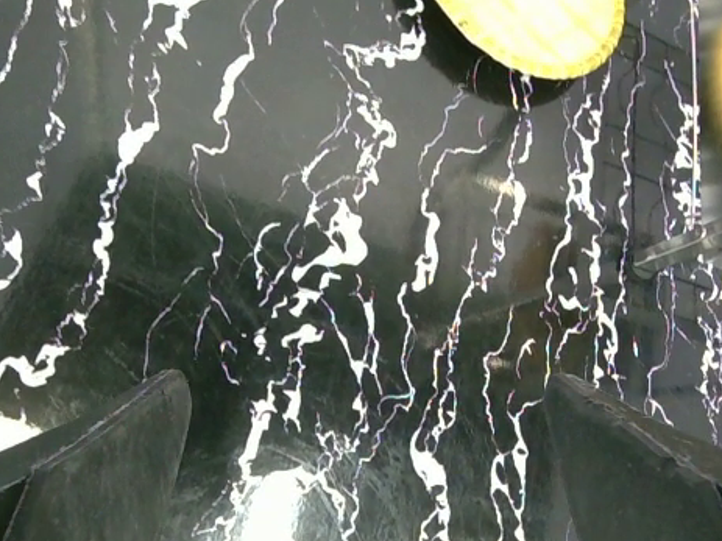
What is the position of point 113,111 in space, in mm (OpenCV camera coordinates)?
(-131, -84, 329)

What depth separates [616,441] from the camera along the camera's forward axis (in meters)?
0.105

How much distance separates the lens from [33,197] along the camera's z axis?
30.3 centimetres

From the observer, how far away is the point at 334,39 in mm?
391

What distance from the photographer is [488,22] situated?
42.2cm

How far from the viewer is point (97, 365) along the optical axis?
293mm

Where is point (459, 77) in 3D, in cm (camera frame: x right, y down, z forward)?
(6.7, -13.2, 42.1)

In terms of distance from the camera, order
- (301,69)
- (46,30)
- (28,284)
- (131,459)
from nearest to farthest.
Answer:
(131,459)
(28,284)
(46,30)
(301,69)

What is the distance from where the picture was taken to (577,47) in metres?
0.443

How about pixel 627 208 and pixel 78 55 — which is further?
pixel 627 208

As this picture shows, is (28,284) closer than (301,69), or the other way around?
(28,284)

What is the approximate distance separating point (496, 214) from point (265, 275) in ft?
0.530

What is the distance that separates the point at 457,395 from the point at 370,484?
0.245 ft

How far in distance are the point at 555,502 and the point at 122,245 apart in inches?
11.44

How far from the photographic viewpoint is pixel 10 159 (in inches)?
11.97

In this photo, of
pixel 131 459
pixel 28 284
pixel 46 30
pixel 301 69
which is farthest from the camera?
pixel 301 69

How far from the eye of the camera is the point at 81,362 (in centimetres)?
29.1

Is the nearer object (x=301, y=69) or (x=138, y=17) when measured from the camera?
(x=138, y=17)

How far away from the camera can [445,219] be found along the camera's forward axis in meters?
0.386

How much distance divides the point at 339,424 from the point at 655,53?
1.338 feet

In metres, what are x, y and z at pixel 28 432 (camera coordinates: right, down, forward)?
(-0.151, 0.074, 0.275)

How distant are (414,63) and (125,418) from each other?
13.87 inches

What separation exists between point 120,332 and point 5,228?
0.239 ft
